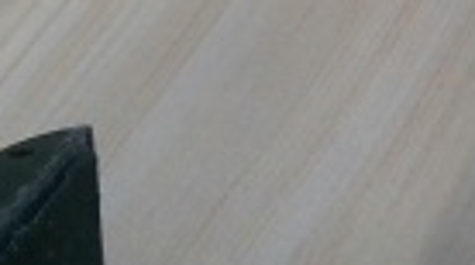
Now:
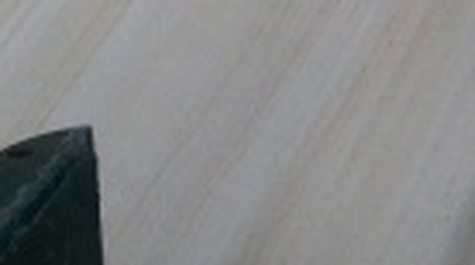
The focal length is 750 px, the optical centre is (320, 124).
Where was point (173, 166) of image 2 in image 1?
[239, 188]
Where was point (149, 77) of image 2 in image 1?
[219, 106]
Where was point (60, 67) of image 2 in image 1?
[138, 93]
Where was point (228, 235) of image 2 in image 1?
[289, 254]
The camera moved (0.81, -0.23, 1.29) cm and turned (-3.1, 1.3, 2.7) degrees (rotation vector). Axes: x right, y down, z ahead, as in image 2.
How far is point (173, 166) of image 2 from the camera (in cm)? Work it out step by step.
Same point in image 1: (239, 188)
Lens distortion: small
With the camera's turn undone = (239, 188) rotated by (3.1, -1.3, -2.7) degrees = (224, 152)
Disparity in x = 224 − 173 = 51 px
Pixels from centre = 224 − 320 = -96 px
Depth = (focal length × move right − pixels from centre × move ahead) ÷ disparity = (750 × 0.81 − (-96) × 1.29) ÷ 51 = (607.5 − (-123.84)) ÷ 51 = 731.34 ÷ 51 = 14.3 cm
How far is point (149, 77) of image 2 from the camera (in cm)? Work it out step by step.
Same point in image 1: (219, 106)
Lens distortion: small
With the camera's turn undone = (219, 106) rotated by (3.1, -1.3, -2.7) degrees = (200, 70)
Disparity in x = 200 − 149 = 51 px
Pixels from centre = 200 − 320 = -120 px
Depth = (focal length × move right − pixels from centre × move ahead) ÷ disparity = (750 × 0.81 − (-120) × 1.29) ÷ 51 = (607.5 − (-154.8)) ÷ 51 = 762.3 ÷ 51 = 14.9 cm
